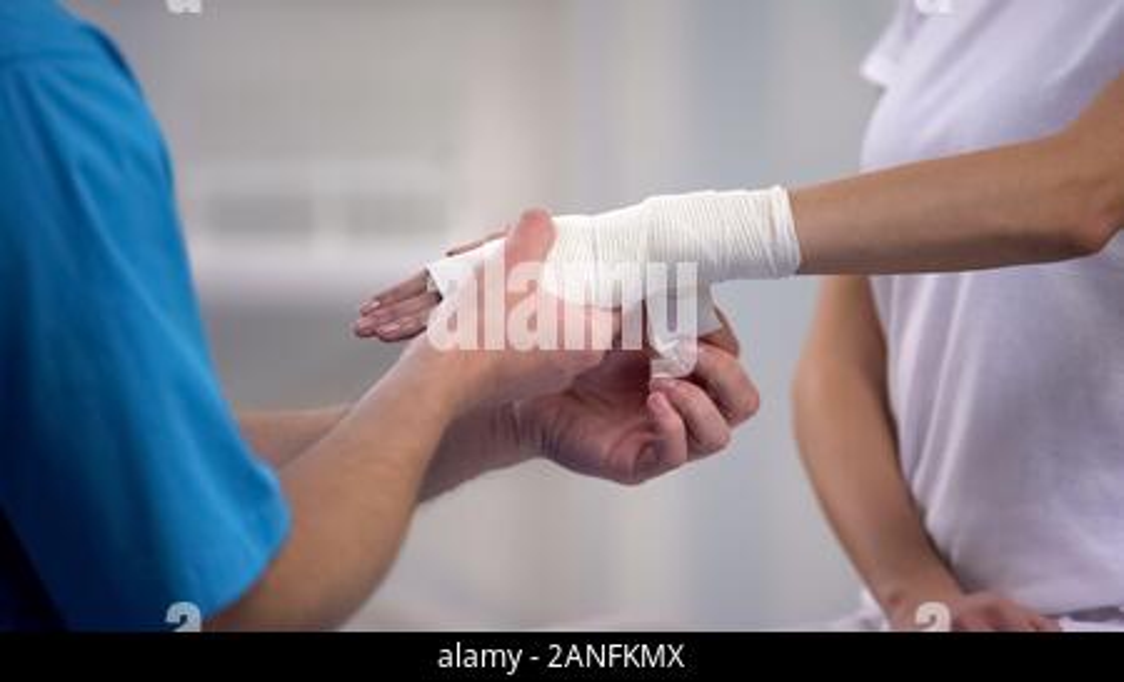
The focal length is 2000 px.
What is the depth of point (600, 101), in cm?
122.3
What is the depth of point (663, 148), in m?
1.229
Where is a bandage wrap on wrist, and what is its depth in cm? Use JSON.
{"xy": [663, 243], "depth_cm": 114.5}
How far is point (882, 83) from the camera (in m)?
1.274
